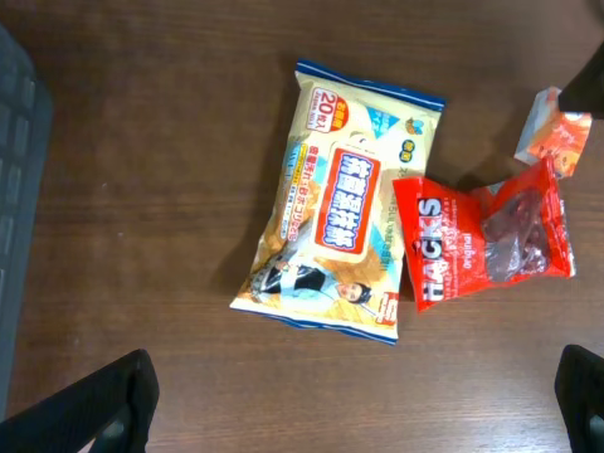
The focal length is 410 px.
how much further does the gripper need to advance to be level with the red snack bag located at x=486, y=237 -> 0.233 m
how much further forward from fingertips to the yellow snack packet located at x=324, y=281 -> 0.200 m
Figure out whether the yellow snack packet located at x=324, y=281 lies left or right of the hand. -> left
